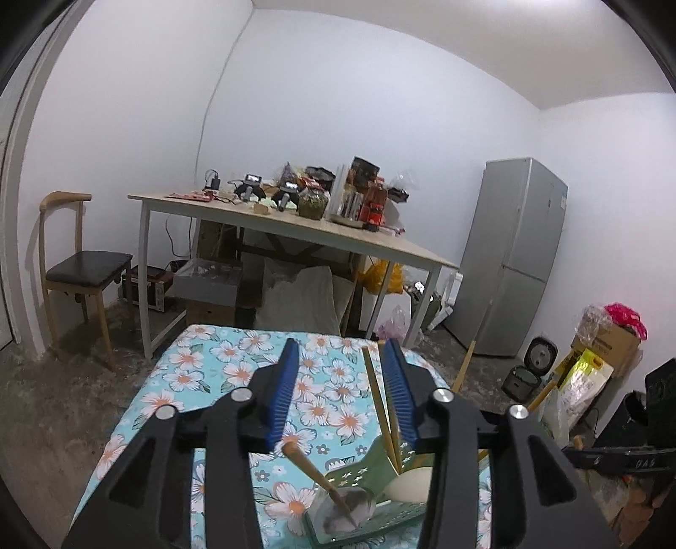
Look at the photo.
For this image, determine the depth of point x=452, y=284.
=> Its depth is about 2.06 meters.
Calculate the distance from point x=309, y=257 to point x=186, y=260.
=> I'd say 1.00 meters.
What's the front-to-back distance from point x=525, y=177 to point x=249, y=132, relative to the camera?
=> About 0.34 meters further away.
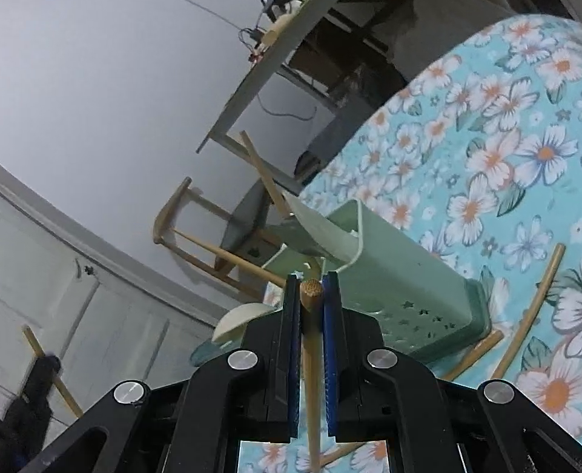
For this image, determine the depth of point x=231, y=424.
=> Its depth is about 0.07 meters.
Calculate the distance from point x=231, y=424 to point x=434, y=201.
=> I'd say 0.35 meters.
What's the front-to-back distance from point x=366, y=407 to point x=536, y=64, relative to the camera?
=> About 0.24 meters further away.
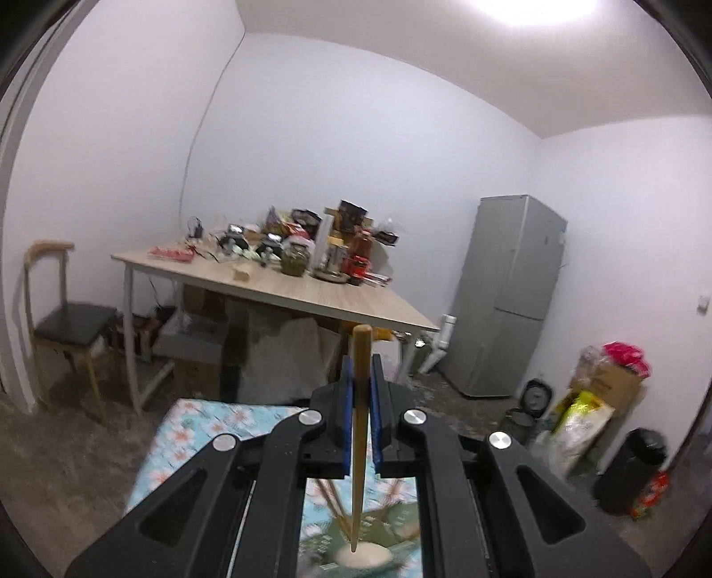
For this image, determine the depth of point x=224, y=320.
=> Its depth is about 1.25 meters.
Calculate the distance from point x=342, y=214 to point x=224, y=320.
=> I'd say 0.95 meters.
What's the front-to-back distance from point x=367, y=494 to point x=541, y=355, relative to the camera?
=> About 1.51 meters further away.
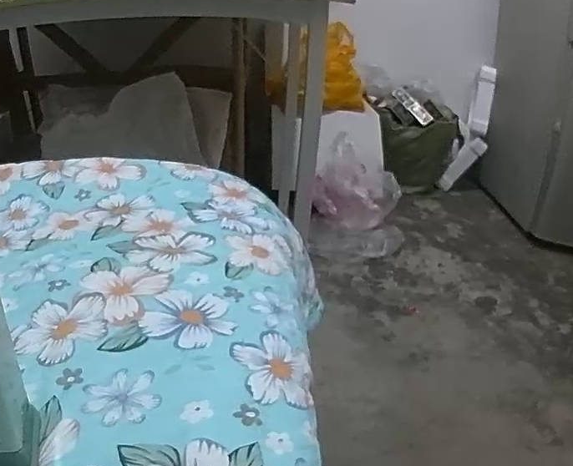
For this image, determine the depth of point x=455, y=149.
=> Its depth is about 1.96 meters.
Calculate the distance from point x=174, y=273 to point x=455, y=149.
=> I'd say 1.79 meters.
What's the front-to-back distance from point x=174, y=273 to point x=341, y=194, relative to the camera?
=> About 1.14 meters further away.
